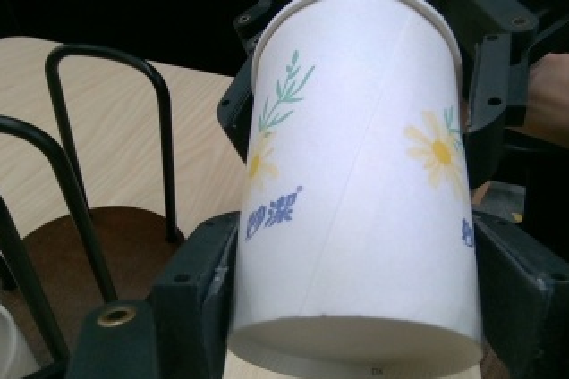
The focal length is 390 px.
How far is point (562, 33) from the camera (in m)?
0.123
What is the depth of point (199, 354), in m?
0.066
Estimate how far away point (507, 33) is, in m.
0.117
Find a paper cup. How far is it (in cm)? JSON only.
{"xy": [358, 313], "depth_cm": 5.7}
